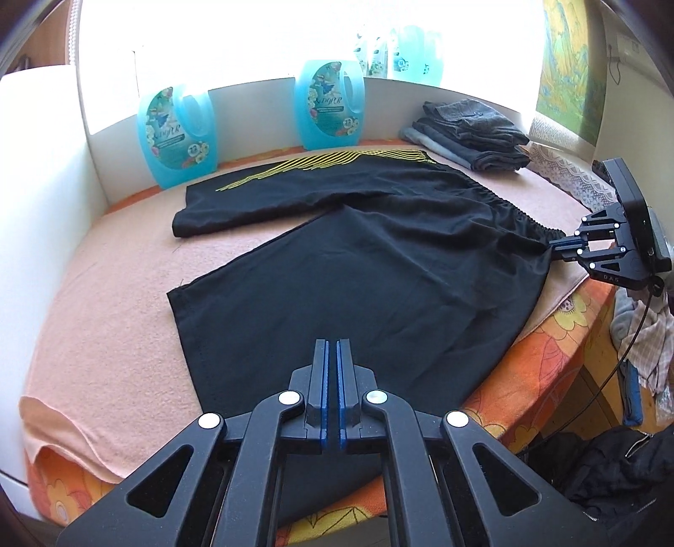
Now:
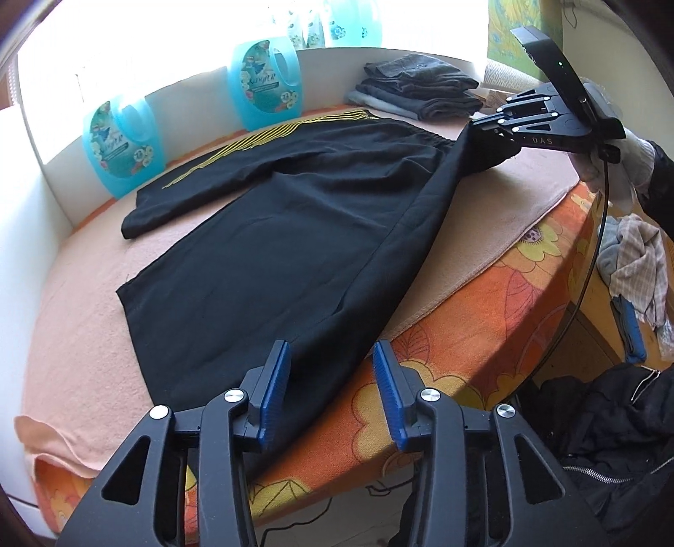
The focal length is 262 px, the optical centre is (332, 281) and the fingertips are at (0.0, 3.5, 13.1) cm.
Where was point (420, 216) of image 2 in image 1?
[480, 280]
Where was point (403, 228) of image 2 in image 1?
[465, 289]
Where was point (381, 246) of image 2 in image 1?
[446, 304]
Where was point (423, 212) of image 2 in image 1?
[483, 277]
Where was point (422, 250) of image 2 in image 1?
[480, 313]
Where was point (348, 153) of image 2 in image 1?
[413, 199]
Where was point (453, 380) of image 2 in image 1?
[497, 428]
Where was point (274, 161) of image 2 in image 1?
[345, 194]
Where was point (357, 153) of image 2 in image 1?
[421, 200]
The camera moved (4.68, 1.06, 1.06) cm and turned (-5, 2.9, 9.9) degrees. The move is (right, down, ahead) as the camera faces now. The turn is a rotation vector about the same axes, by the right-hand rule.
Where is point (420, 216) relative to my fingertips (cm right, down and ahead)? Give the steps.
In image 1: (480, 280)
Lens distortion: too large to triangulate
Depth ≈ 17.9 cm
Right of the camera ≈ 6.3 cm
Down from the camera ≈ -4.8 cm
Offset = (right, down, depth) − fingertips = (6.3, -4.8, 17.9) − (0.0, 3.5, 13.1) = (6.3, -8.3, 4.8) cm
Between the fingers? no
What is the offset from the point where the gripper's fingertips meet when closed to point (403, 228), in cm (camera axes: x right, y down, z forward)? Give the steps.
In image 1: (465, 289)
Lens distortion: too large to triangulate
Depth ≈ 17.5 cm
Right of the camera ≈ 4.9 cm
Down from the camera ≈ -3.7 cm
Offset = (right, down, depth) − fingertips = (4.9, -3.7, 17.5) − (0.0, 3.5, 13.1) = (4.9, -7.2, 4.4) cm
Between the fingers? no
